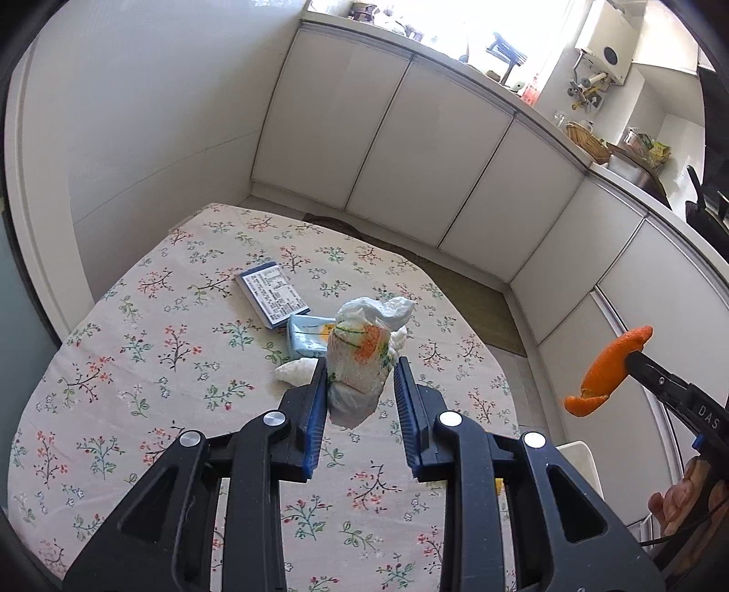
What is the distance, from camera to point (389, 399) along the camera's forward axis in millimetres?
318

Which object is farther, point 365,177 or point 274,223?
point 365,177

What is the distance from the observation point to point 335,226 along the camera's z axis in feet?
3.512

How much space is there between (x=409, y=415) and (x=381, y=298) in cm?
36.1

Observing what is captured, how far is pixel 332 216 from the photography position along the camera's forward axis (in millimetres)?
1078

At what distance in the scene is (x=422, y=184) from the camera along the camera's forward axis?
941mm

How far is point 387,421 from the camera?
29.5 cm

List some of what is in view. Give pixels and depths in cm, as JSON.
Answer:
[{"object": "floral table", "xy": [137, 346], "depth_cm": 23.0}]

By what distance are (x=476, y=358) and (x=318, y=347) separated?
10.83 inches

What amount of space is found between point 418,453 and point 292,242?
0.420 meters

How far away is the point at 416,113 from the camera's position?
2.543 ft

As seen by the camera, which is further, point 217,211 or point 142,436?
point 217,211

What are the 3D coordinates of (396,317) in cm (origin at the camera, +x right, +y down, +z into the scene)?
(1.3, 0.8, 11.2)

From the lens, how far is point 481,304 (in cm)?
109.6

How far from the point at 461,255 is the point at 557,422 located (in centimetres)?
75.4

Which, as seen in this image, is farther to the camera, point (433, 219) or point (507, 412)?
point (433, 219)

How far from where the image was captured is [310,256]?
436 mm

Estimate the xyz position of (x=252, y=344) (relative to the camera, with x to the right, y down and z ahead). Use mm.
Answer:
(-127, 54, 301)
